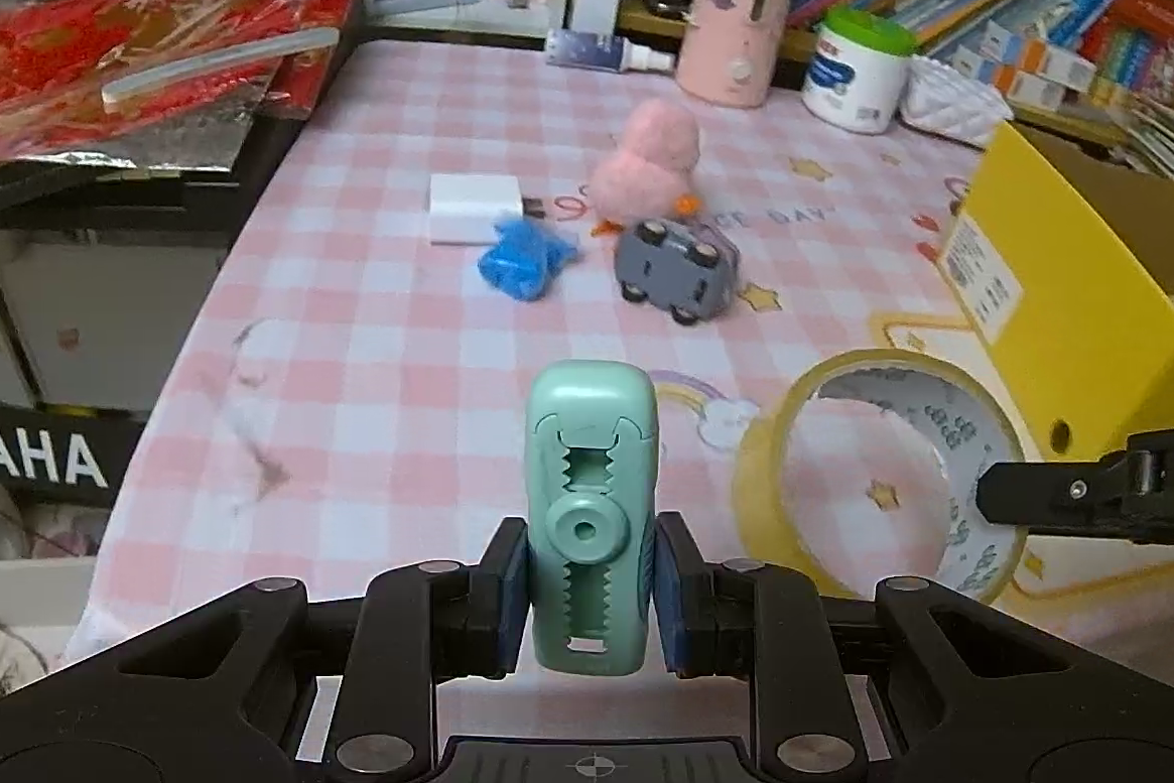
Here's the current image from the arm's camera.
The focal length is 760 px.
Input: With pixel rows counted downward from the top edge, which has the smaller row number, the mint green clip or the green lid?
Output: the green lid
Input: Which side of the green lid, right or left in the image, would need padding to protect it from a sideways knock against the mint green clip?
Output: left
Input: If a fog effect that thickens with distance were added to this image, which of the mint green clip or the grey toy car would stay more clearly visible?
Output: the mint green clip
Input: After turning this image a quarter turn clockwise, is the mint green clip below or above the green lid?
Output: above
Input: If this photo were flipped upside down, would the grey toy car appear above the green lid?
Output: yes
